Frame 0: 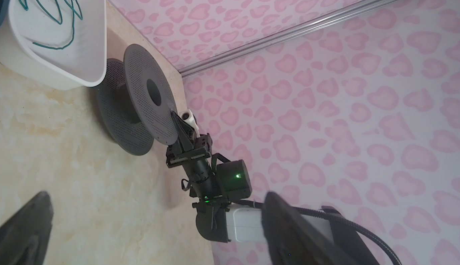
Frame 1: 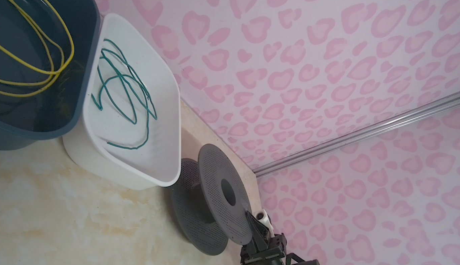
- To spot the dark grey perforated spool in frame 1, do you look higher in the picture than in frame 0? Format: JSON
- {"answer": "no"}
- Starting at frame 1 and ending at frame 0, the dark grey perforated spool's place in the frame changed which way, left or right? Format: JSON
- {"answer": "left"}
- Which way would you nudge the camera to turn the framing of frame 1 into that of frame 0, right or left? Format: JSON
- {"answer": "right"}
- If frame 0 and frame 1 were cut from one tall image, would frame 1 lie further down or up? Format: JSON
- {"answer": "up"}
